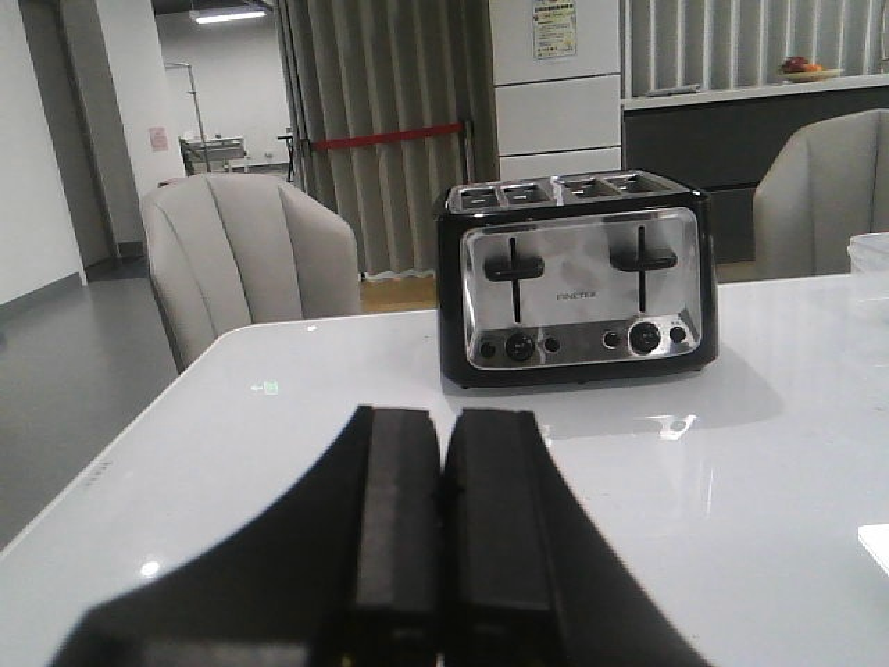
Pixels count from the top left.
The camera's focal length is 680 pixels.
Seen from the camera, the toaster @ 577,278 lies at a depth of 24 inches.
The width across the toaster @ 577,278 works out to 10 inches.
